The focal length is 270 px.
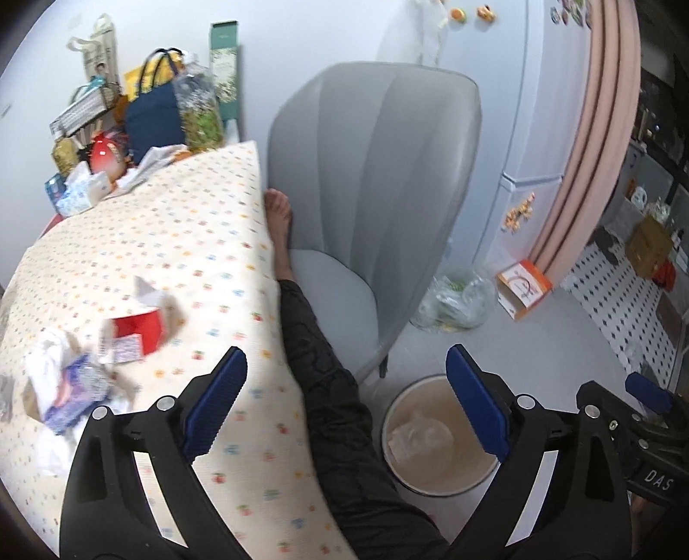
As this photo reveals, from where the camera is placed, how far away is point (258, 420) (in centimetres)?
14.1

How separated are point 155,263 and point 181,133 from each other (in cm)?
42.8

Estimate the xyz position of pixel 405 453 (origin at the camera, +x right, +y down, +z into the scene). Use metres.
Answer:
(0.153, 0.438, 0.556)

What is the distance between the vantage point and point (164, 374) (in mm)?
154

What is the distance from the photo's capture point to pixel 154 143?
17.50 inches

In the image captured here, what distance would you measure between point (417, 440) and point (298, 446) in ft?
1.876

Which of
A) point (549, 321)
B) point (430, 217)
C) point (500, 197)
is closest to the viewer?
point (430, 217)

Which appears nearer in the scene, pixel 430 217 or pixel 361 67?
pixel 430 217

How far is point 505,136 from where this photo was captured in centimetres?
62.5

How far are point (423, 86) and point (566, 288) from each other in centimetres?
141.6

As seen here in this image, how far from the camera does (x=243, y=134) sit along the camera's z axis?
0.820 metres

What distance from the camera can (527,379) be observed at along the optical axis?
826 mm

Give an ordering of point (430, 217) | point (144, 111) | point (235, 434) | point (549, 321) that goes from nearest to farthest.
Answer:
1. point (235, 434)
2. point (430, 217)
3. point (144, 111)
4. point (549, 321)

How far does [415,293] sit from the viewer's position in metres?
0.409

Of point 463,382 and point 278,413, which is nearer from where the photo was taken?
point 463,382

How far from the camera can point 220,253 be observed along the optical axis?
0.240 metres

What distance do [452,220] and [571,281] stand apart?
1456 millimetres

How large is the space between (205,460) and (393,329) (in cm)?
39.8

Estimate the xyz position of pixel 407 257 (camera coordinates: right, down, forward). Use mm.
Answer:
(99, -35, 410)

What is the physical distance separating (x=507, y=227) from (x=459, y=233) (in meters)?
0.221

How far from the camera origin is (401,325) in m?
0.469

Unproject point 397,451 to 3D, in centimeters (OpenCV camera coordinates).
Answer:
(13.3, 43.2, 56.1)

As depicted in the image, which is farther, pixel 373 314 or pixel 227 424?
pixel 373 314
